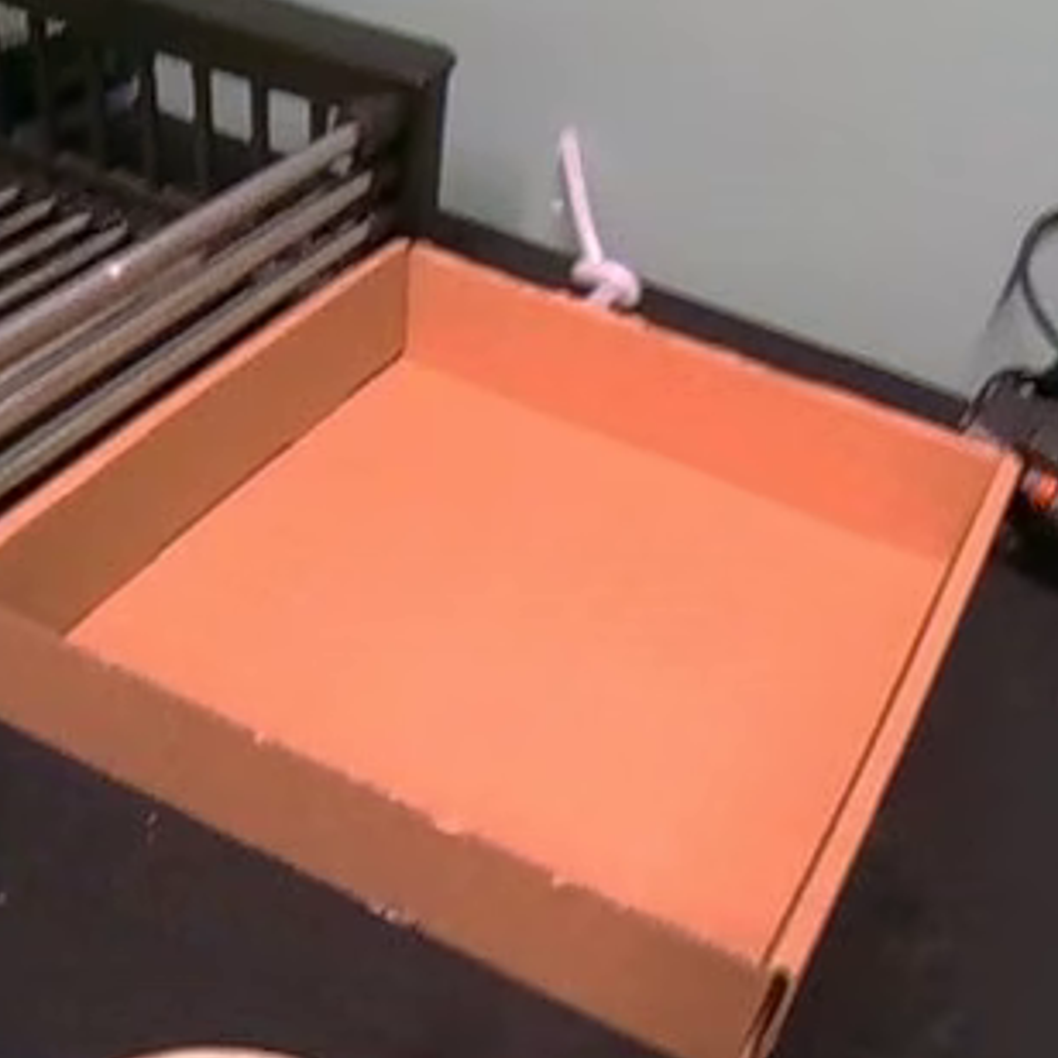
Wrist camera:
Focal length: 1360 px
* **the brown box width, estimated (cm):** 19.7
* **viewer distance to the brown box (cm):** 35.8
